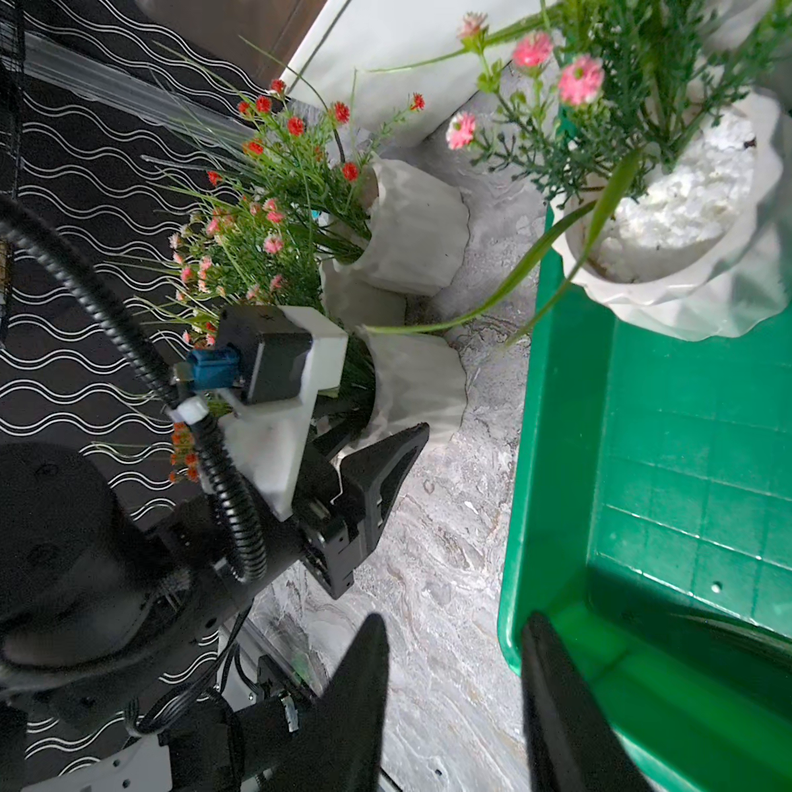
Is a rightward sweep from the image centre the one that risks meeting the potted gypsophila seen at (641, 133)? Return JSON.
Answer:
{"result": "yes"}
When adding a border on one side to centre the potted gypsophila seen at (641, 133), which side gets the border, left or right? Return JSON.
Answer:
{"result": "right"}
